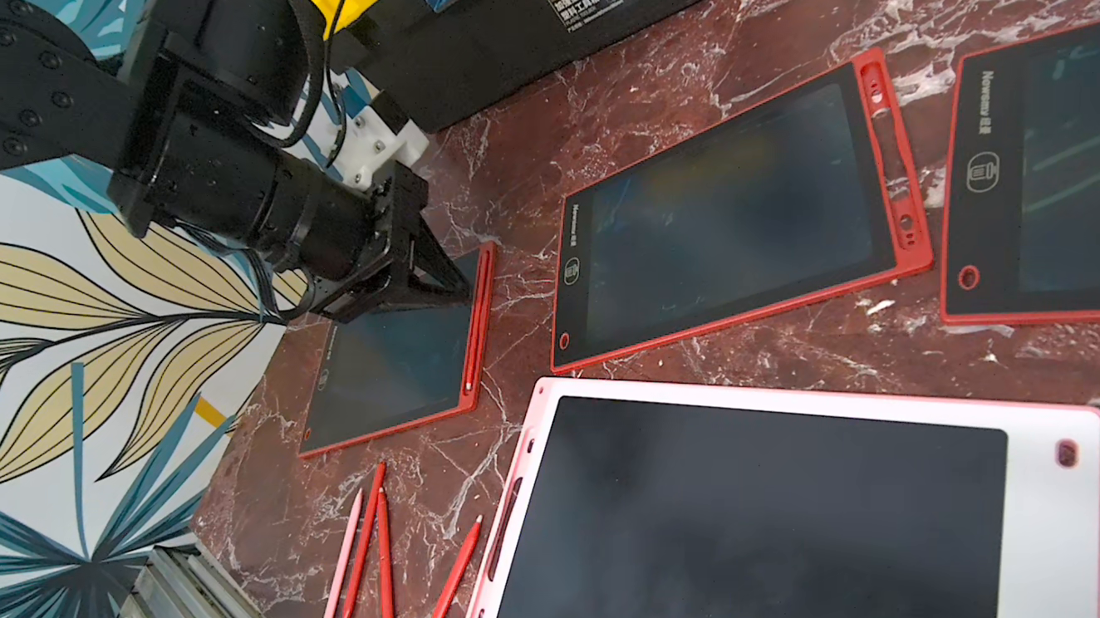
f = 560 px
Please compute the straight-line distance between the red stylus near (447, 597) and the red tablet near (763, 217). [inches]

11.3in.

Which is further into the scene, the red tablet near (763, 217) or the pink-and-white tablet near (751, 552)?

The red tablet.

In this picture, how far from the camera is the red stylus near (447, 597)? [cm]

35.3cm.

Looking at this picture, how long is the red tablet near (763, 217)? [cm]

22.4cm.

